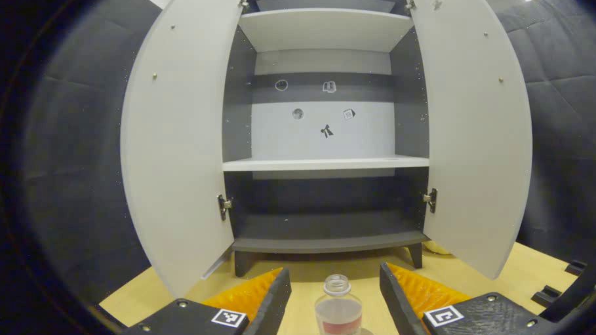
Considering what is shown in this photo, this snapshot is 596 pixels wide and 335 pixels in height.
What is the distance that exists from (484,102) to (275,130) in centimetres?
62.7

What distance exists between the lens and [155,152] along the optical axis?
0.802 feet

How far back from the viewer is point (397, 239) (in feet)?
1.37

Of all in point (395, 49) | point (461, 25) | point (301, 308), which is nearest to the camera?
point (461, 25)

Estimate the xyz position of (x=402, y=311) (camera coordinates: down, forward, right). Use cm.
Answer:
(8.7, 7.5, 5.0)

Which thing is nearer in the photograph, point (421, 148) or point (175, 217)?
point (175, 217)

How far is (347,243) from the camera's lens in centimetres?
43.4

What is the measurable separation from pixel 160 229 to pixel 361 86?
2.478ft

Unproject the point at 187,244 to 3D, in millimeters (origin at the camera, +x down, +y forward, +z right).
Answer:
(144, 297, -190)

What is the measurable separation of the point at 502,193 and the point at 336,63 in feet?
2.32

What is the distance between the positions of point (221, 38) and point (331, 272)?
72.9 centimetres

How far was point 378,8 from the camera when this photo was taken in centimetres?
51.9

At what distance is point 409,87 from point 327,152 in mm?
373

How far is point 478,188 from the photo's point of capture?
0.25 meters

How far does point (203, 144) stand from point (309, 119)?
16.72 inches

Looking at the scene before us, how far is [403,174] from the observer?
1.890 ft

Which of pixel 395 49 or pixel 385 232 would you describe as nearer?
pixel 385 232

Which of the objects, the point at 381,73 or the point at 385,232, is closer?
the point at 385,232

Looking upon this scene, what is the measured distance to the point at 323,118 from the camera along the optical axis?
28.07 inches

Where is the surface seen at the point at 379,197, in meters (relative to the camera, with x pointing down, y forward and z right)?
(0.121, 0.680, 0.279)

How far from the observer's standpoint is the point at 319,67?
686mm

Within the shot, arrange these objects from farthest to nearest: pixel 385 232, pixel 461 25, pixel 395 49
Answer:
pixel 395 49, pixel 385 232, pixel 461 25

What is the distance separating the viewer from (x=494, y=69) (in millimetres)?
176
